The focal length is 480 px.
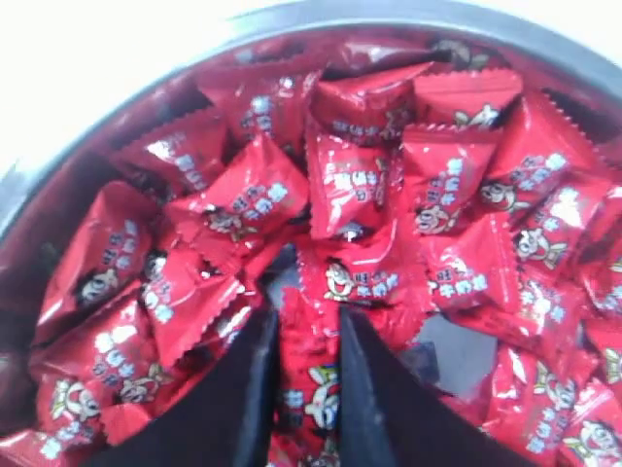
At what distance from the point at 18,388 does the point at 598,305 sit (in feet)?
0.569

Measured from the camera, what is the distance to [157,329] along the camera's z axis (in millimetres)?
134

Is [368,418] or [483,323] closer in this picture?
[368,418]

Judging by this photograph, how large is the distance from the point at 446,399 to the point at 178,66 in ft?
0.400

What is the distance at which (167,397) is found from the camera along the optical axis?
0.456 feet

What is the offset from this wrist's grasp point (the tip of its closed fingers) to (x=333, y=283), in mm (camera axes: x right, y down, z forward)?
(8, -11, 22)

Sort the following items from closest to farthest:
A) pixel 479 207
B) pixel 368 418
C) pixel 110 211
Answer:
pixel 368 418, pixel 110 211, pixel 479 207

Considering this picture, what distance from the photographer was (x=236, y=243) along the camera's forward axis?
14.2 cm

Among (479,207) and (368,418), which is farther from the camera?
(479,207)

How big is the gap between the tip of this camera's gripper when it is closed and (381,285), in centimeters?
3.1

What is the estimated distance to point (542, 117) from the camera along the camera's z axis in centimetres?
13.9

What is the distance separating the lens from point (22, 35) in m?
0.156

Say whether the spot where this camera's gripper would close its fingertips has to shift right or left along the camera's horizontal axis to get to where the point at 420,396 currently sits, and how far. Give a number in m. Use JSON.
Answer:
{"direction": "right", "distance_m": 0.018}

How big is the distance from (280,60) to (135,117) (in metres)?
0.040

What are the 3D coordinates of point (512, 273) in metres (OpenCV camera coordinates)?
(0.060, 0.018, 0.143)

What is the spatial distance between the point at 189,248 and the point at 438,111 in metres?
0.081

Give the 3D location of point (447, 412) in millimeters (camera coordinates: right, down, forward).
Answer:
(21, 30, 73)

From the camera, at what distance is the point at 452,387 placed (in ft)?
0.493

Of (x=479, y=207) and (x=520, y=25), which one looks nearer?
(x=520, y=25)

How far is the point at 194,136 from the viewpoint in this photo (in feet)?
0.414

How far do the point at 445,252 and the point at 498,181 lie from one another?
2.7 centimetres

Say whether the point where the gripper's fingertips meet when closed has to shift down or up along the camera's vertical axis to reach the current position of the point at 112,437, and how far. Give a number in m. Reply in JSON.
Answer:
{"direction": "down", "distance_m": 0.029}

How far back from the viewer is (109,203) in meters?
0.127

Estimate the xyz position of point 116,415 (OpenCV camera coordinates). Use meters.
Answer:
(-0.053, 0.056, 0.133)

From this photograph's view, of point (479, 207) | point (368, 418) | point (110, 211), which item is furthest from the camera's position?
point (479, 207)

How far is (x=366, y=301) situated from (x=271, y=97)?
0.210 feet

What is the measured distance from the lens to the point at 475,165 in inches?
5.51
